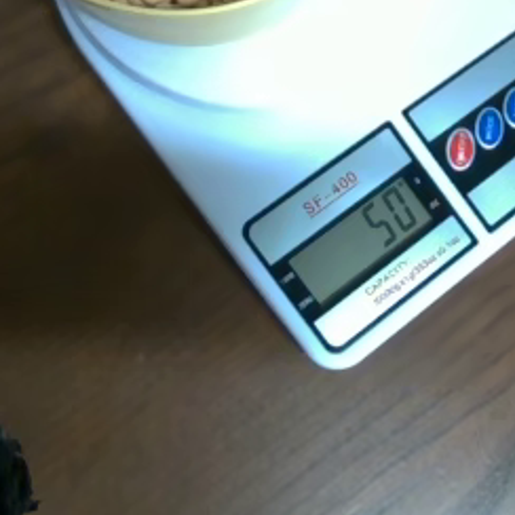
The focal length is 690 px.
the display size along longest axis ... 5 centimetres
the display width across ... 2 centimetres
